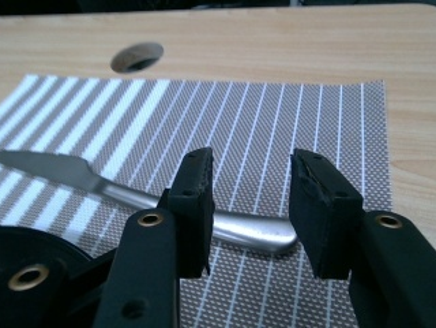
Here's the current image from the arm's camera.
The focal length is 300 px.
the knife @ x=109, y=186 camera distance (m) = 0.177
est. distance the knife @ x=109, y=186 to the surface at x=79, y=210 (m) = 0.021
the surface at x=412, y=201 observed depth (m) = 0.137
